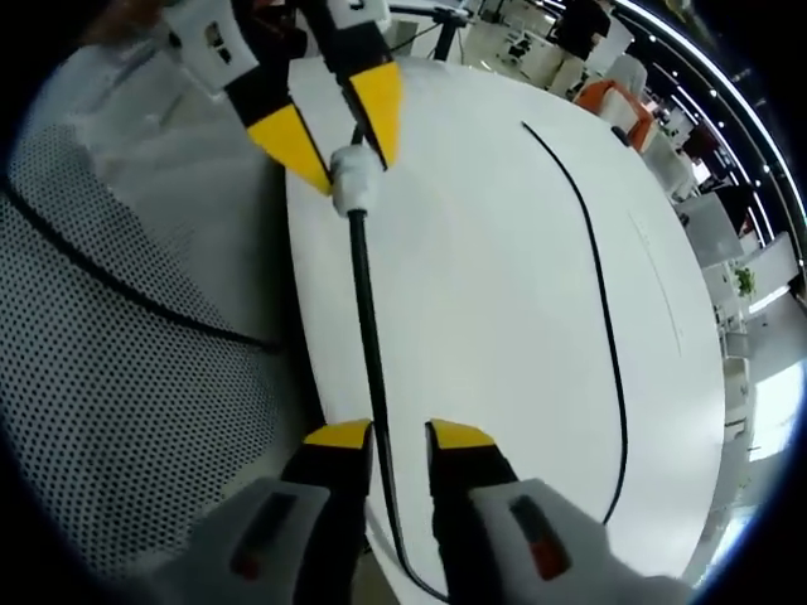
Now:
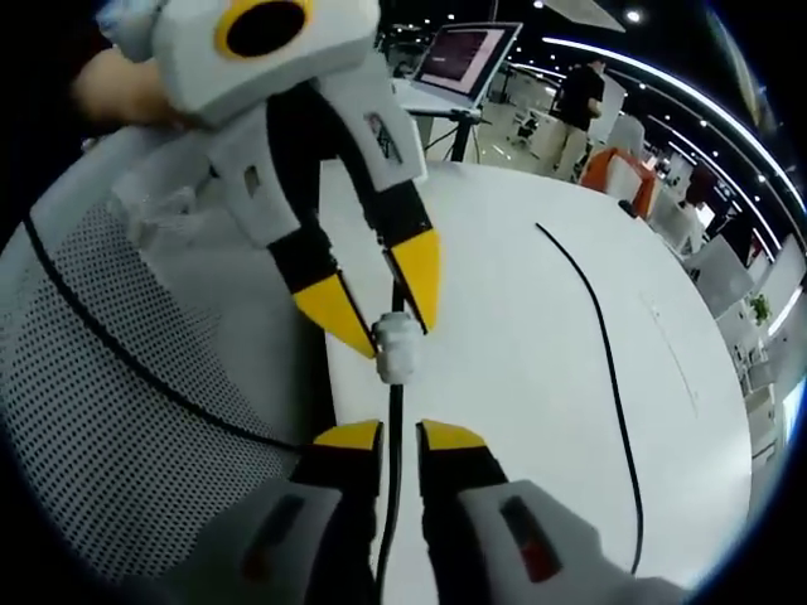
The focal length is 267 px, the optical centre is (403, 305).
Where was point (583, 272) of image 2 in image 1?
[571, 177]
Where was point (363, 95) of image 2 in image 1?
out of view
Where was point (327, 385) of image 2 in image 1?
[293, 274]
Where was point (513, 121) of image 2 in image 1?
[505, 40]
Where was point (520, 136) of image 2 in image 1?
[511, 55]
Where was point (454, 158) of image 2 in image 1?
[437, 57]
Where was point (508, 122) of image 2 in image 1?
[499, 41]
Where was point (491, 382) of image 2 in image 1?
[472, 269]
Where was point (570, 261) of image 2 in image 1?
[558, 165]
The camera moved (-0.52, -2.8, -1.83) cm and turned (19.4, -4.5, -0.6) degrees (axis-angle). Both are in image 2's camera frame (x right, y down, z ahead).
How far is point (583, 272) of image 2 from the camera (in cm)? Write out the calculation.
Same point in image 1: (571, 177)
Lens distortion: too large to triangulate
Depth by eye ≈ 37.0 cm
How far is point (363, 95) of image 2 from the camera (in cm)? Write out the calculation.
Same point in image 1: out of view, so can't triangulate
Depth by eye ≈ 8.0 cm
